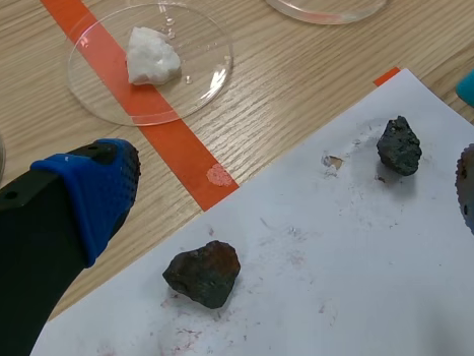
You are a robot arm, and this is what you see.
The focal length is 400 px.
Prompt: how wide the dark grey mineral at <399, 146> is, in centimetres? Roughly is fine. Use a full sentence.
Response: The real width of the dark grey mineral at <399, 146> is roughly 2 centimetres.

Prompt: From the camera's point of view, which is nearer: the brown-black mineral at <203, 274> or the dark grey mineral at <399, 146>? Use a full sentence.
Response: For the brown-black mineral at <203, 274> versus the dark grey mineral at <399, 146>, closer to the camera is the brown-black mineral.

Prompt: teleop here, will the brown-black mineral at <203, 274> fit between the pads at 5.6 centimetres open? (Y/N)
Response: Y

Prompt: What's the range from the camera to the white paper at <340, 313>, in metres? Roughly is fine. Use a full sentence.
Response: The white paper at <340, 313> has a depth from the camera of 0.16 metres.

